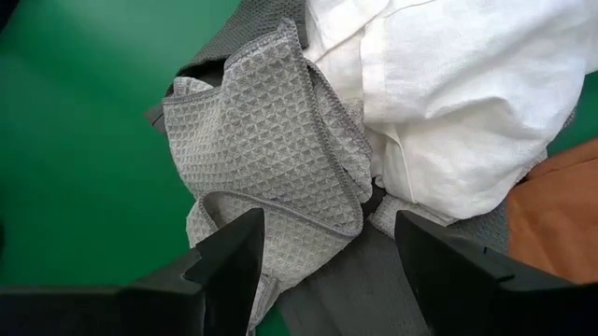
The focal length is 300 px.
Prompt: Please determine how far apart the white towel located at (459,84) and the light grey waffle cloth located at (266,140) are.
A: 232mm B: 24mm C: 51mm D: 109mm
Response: D

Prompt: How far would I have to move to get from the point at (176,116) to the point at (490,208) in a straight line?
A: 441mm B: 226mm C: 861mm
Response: B

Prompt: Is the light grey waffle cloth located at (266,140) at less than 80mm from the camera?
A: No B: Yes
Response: A

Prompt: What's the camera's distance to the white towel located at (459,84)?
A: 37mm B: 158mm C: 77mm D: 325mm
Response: B

